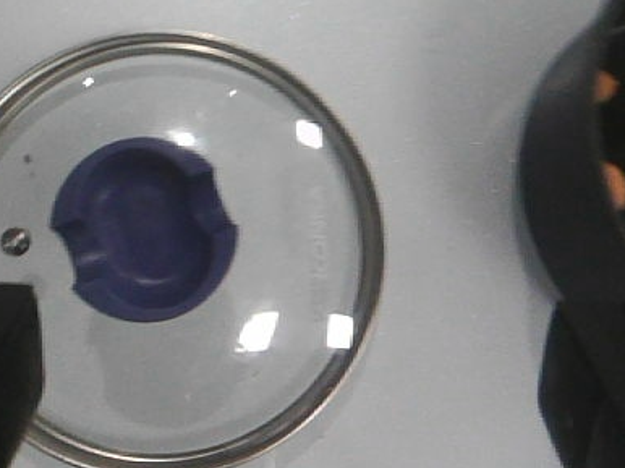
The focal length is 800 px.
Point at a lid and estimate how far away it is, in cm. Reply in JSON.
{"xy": [178, 196], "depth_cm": 26.6}
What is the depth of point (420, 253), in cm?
31.9
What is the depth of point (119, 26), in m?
0.333
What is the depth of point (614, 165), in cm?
32.3
